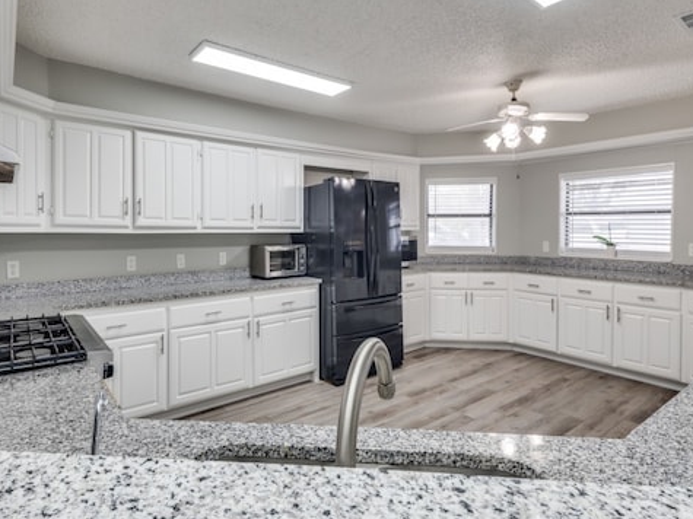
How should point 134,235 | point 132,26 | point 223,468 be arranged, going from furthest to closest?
1. point 134,235
2. point 132,26
3. point 223,468

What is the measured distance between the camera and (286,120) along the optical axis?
165 inches

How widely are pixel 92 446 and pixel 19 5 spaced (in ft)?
8.03

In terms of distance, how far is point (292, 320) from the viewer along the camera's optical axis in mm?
3729

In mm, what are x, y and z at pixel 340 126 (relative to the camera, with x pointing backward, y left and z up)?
(-4644, 67, 1464)

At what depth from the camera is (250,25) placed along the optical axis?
8.03 feet

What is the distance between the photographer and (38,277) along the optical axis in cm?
300

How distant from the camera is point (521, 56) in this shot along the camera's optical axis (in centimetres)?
291

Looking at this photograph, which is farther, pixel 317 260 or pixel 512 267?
pixel 512 267

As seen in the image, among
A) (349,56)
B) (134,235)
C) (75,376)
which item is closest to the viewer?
(75,376)

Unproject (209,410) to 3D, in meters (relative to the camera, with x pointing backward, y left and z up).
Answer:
(-3.32, 1.05, -1.14)

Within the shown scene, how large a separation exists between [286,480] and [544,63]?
3.39m

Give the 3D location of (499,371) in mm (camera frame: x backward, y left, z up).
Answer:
(-4182, -1455, -1054)

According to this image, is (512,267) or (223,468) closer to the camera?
(223,468)

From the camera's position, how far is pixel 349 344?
3.90 meters

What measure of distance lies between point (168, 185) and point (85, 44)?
1066 mm

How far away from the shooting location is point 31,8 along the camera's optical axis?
87.6 inches

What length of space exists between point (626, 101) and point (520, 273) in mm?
1928

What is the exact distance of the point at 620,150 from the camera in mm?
4413

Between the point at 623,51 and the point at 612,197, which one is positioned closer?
the point at 623,51

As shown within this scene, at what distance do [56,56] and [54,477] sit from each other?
3357 millimetres

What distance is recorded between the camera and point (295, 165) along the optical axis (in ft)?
13.3

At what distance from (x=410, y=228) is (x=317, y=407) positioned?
100 inches
